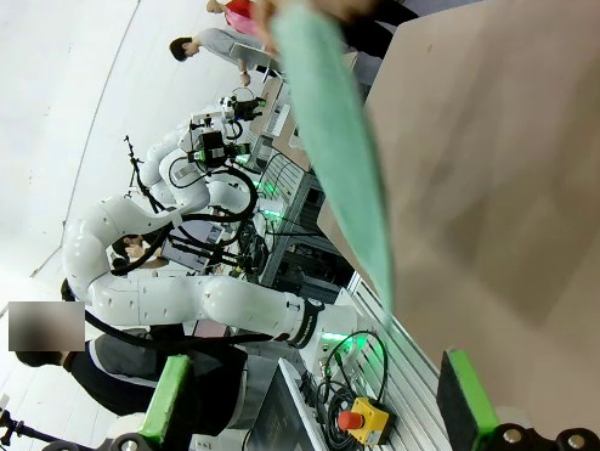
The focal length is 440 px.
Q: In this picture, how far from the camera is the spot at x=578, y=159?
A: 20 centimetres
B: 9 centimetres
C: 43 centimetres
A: C
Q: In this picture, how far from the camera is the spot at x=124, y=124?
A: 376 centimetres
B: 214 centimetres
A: A
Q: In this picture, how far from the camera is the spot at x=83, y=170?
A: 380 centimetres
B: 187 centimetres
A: A
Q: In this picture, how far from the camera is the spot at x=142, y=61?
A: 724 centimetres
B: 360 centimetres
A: B
